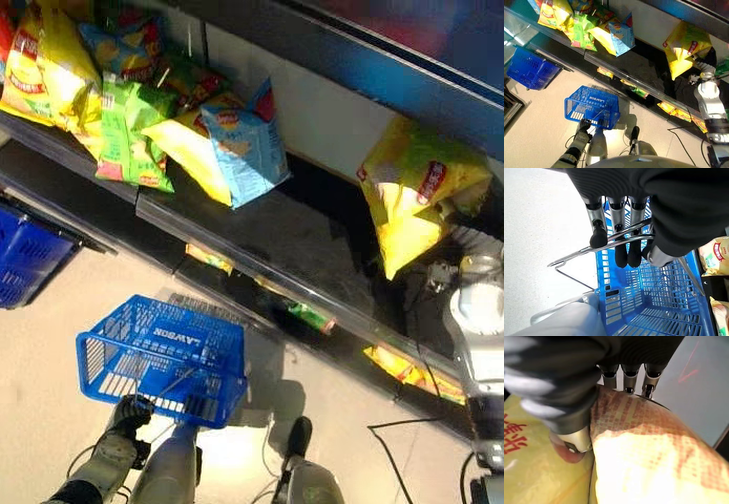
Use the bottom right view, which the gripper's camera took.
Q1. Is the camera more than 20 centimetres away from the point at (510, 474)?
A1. no

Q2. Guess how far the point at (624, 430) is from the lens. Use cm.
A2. 7.6 centimetres

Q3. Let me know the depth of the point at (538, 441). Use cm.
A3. 11.8 centimetres

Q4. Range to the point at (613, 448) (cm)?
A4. 7.3 centimetres

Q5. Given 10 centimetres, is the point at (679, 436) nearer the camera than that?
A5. yes

